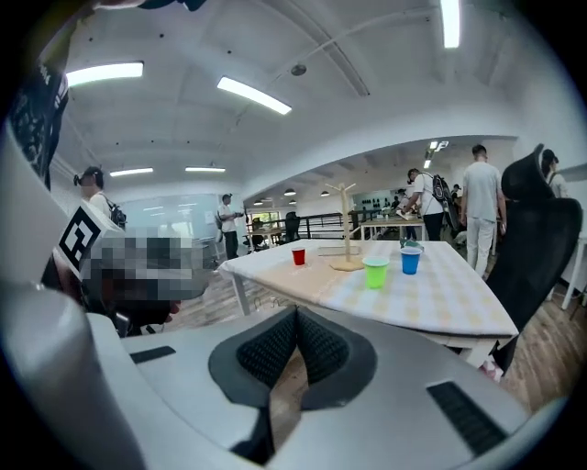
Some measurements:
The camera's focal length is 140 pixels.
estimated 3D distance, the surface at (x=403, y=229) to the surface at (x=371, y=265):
3.96 m
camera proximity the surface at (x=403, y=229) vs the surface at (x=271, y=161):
The surface at (x=403, y=229)
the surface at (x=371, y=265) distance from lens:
0.37 m
